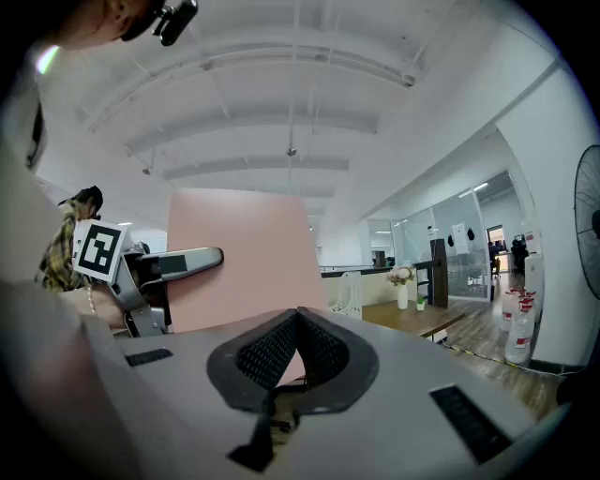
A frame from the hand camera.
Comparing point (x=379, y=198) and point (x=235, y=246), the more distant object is point (x=379, y=198).
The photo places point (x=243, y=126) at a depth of 196 centimeters.
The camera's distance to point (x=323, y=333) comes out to 7 centimeters.
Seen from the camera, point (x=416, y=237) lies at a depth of 333 centimeters.
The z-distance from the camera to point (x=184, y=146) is 228 centimeters.
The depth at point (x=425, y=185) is 258 centimeters.
